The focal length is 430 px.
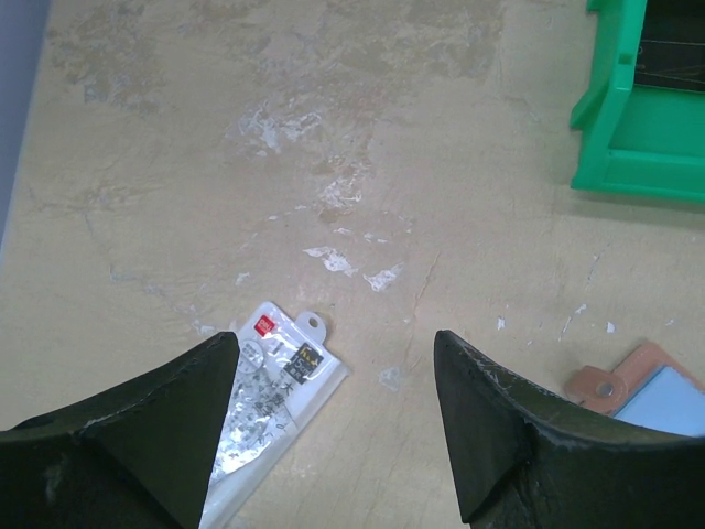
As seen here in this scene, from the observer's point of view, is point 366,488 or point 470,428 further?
point 366,488

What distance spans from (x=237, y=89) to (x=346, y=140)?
102mm

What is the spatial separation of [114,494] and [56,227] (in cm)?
36.3

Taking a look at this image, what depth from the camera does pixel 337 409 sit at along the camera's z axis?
0.304 m

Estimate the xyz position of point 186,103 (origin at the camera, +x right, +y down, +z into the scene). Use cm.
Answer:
(-14.1, -13.6, 35.1)

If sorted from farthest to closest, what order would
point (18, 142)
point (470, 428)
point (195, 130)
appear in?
point (18, 142) > point (195, 130) > point (470, 428)

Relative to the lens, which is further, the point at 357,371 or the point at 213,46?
the point at 213,46

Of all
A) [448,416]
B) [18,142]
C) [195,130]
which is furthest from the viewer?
[18,142]

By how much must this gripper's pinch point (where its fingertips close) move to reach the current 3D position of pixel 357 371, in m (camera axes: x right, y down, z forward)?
(0.008, 0.049, 0.157)

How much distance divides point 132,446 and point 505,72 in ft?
1.091

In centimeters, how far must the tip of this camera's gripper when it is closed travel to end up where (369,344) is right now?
16.1

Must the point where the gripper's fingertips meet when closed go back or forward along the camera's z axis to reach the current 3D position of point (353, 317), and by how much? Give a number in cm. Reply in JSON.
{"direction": "forward", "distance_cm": 16.2}

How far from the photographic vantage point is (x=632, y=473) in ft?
0.158

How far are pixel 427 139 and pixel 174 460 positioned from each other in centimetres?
27.8

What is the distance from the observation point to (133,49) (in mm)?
365

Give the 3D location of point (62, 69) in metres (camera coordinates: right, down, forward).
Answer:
(-0.261, -0.175, 0.373)

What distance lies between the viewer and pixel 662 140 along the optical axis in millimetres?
290

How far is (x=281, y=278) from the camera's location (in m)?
0.321

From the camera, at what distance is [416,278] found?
30.6 centimetres

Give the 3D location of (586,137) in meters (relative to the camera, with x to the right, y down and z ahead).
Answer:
(0.143, -0.082, 0.266)

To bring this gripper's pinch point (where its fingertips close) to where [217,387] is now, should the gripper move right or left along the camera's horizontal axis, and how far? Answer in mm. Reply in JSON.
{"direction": "left", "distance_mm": 32}

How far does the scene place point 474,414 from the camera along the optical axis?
9.9 cm

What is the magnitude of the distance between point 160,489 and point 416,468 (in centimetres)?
23.8

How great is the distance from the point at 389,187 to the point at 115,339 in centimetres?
24.5

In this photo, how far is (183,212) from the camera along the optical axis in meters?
0.340

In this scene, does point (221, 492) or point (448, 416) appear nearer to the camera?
point (448, 416)

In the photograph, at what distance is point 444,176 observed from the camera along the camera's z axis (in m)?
0.312
